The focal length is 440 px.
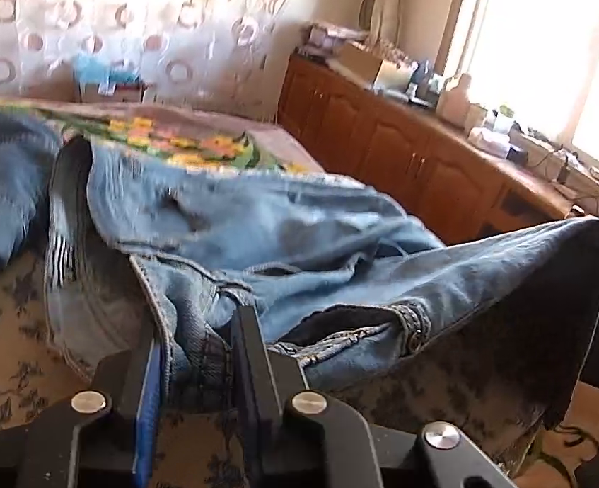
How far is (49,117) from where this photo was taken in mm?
1155

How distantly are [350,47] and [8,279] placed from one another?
209.7 cm

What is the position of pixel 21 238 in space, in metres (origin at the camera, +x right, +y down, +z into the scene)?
(-0.208, -0.002, 0.282)

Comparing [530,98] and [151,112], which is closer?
[151,112]

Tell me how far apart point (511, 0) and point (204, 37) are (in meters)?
1.589

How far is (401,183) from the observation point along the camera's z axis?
182.4 cm

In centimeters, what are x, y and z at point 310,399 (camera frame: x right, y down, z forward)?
(0.3, 2.9, 7.9)

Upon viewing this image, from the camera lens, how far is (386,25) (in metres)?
2.114

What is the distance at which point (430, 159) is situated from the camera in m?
1.697

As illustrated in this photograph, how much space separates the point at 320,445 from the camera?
7.1cm

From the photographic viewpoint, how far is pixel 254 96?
7.667 ft

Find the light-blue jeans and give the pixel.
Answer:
(281, 234)

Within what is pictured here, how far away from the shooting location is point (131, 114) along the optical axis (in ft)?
4.480

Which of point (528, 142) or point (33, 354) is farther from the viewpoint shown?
point (528, 142)

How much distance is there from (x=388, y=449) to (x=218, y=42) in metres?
2.296

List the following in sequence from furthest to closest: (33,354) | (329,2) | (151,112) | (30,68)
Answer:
(329,2) > (30,68) > (151,112) > (33,354)

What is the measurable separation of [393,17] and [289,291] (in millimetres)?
2351

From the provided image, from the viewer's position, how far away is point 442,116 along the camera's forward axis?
1911 mm
